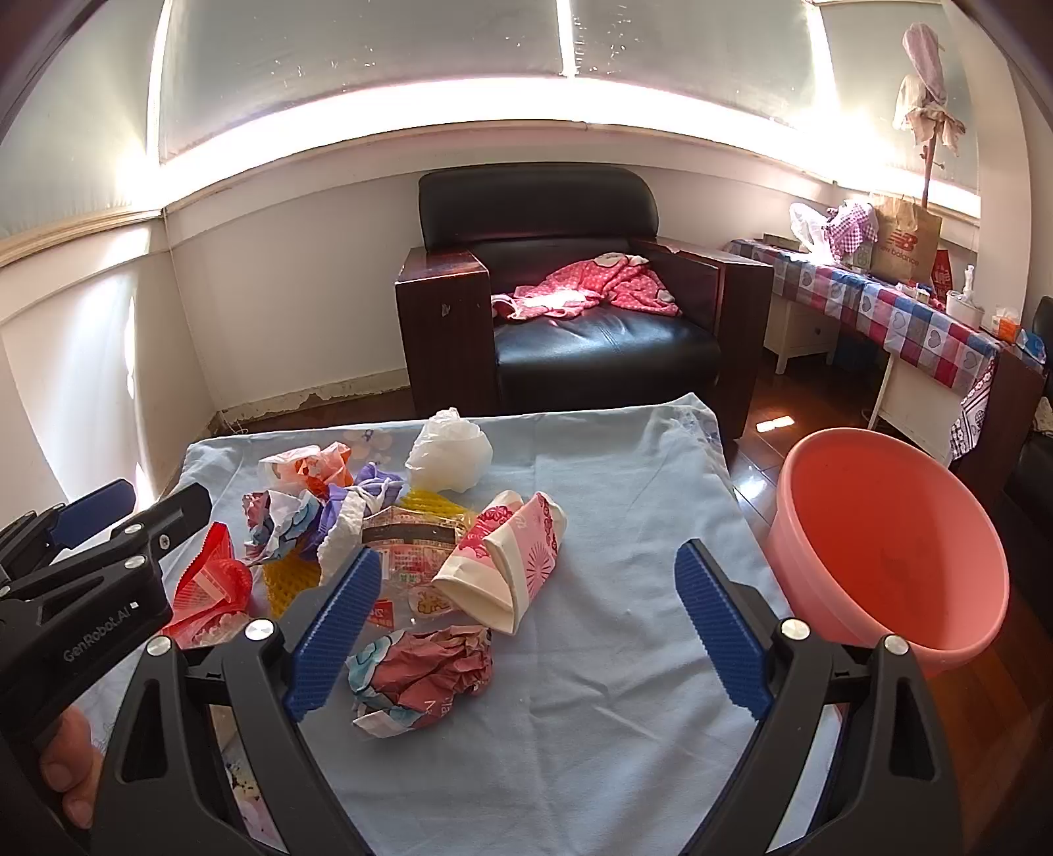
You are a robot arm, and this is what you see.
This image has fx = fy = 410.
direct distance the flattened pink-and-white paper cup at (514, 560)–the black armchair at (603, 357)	73.3 centimeters
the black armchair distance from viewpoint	86.4 centimeters
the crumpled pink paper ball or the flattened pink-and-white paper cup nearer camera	the crumpled pink paper ball
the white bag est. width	6.0 centimeters
